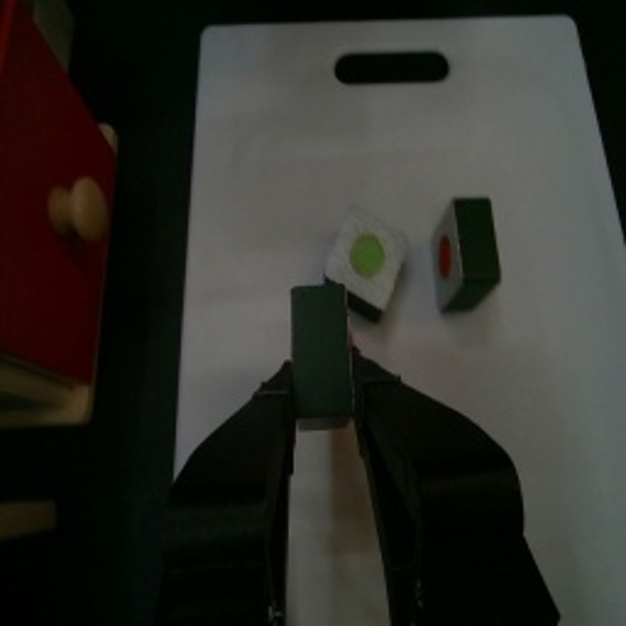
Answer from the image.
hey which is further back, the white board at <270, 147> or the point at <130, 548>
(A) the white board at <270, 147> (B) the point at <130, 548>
(A) the white board at <270, 147>
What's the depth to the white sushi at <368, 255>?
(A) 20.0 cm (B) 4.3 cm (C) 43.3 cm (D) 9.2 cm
(A) 20.0 cm
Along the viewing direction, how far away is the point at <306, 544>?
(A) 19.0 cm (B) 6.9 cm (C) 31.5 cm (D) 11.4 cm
(A) 19.0 cm
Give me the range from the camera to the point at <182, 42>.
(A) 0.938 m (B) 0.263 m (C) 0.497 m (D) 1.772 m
(B) 0.263 m
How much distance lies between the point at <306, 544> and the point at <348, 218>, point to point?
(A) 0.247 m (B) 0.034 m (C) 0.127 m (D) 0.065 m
(C) 0.127 m
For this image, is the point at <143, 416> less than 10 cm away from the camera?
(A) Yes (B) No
(B) No
